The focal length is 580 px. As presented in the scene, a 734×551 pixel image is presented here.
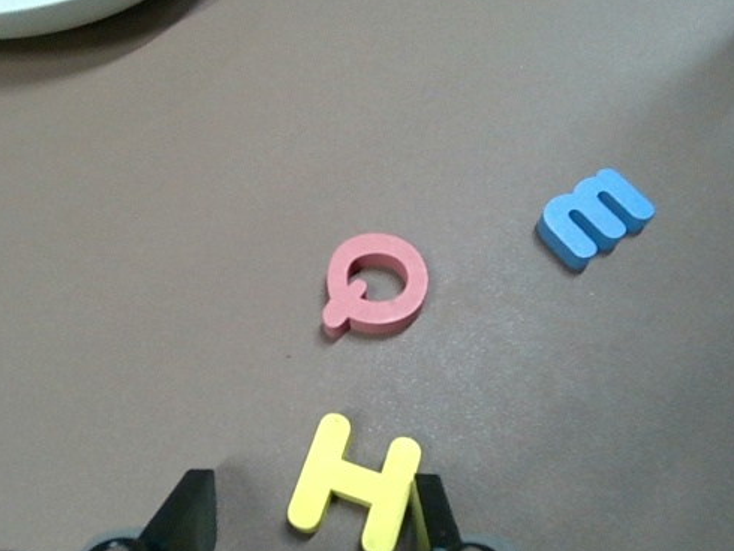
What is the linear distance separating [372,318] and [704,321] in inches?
4.21

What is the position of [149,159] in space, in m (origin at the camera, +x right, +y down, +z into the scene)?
(-0.080, -0.042, 0.211)

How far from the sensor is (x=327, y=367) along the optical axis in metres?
0.175

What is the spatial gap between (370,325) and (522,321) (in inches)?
1.92

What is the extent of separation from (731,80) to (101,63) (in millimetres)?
256

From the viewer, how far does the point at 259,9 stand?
0.254 metres

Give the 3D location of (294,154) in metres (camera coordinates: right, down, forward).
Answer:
(-0.027, -0.044, 0.215)

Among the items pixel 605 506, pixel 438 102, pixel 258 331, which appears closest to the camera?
pixel 605 506

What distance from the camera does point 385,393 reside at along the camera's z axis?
17.2 centimetres

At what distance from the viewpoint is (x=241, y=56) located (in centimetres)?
23.9

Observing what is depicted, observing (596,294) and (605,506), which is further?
(596,294)

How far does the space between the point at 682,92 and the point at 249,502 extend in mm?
224

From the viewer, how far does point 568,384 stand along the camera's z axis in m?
0.175

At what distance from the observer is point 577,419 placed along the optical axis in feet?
0.556

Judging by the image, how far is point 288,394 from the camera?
0.170m

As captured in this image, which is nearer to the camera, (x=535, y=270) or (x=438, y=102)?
(x=535, y=270)

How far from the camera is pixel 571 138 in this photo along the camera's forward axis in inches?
8.80

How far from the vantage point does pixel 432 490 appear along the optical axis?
0.475 ft

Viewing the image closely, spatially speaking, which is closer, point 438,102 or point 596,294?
point 596,294

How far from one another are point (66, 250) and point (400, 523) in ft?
0.454

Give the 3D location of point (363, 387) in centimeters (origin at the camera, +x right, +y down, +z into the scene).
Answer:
(-0.1, 3.3, 17.2)

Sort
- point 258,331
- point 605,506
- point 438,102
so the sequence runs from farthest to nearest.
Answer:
point 438,102 > point 258,331 > point 605,506

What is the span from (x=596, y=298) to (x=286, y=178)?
11.3cm
